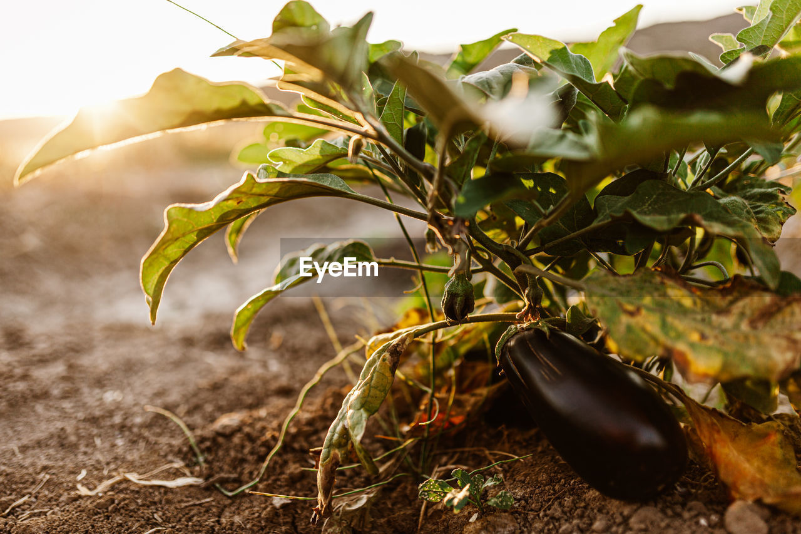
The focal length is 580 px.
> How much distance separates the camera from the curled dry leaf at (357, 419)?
0.428 m
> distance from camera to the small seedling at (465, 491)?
0.437 m
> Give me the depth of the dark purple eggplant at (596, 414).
0.399 m
